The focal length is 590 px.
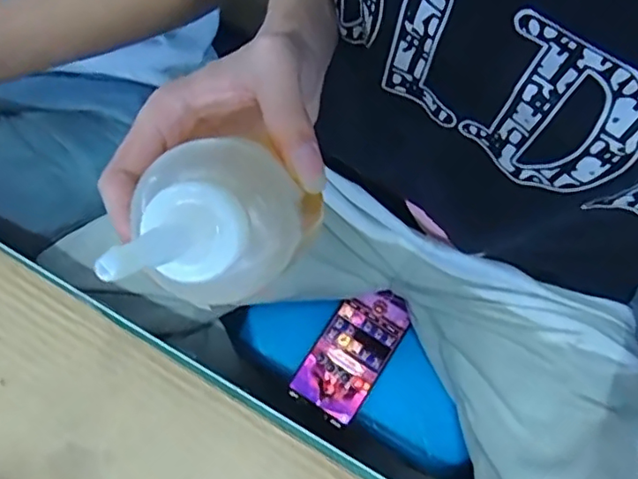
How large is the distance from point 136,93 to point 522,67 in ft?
1.32

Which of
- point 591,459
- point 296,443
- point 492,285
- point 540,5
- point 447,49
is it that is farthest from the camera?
point 492,285

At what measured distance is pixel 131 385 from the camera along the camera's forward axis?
0.35 meters

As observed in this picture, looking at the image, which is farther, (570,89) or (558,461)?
(558,461)

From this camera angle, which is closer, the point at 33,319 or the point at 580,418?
the point at 33,319

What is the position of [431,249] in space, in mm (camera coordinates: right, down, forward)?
(97, 9, 514)

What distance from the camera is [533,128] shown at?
283 millimetres

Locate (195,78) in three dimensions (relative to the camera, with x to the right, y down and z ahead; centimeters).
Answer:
(-5.5, -7.1, 26.1)

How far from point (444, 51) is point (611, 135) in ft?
0.28

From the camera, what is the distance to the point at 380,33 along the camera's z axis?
0.977ft

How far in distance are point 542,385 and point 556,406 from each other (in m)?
0.02

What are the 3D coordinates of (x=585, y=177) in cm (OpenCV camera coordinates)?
(12.9, -3.0, 28.7)

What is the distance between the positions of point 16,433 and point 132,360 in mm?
75

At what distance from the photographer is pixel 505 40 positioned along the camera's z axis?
253 mm

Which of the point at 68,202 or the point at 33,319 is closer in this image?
the point at 33,319

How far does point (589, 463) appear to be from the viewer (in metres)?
0.45

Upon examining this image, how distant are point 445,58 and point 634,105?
0.293ft

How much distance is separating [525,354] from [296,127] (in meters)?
0.35

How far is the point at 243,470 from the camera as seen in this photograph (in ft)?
1.09

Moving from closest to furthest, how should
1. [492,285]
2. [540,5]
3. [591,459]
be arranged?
[540,5] < [591,459] < [492,285]

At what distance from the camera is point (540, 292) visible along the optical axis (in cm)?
50.9

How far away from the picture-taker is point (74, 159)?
0.53 meters

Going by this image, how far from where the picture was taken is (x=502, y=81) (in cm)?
27.6
